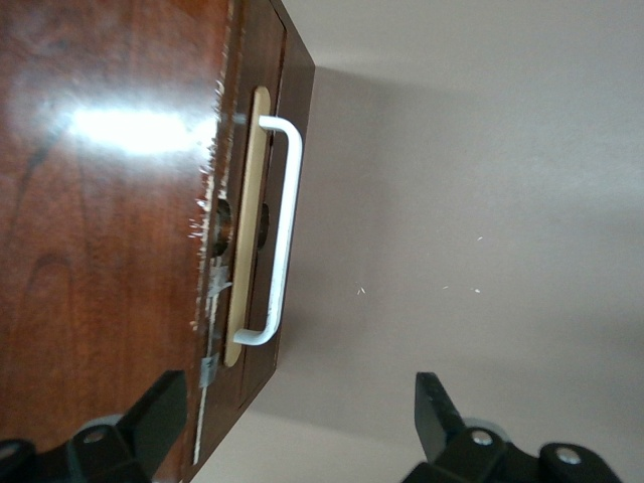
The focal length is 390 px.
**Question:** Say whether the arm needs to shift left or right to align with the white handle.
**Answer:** left

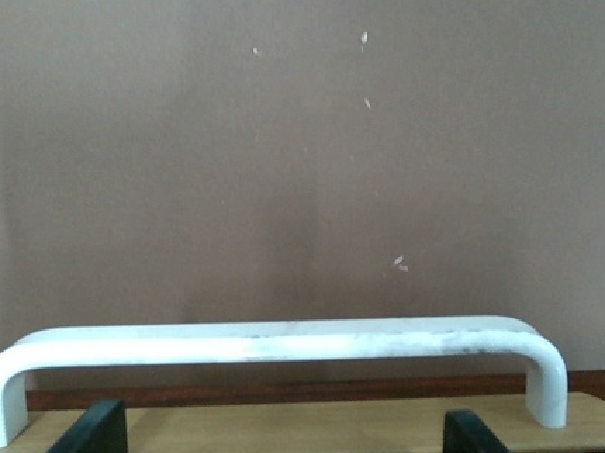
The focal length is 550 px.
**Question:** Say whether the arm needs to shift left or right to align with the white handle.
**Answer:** right

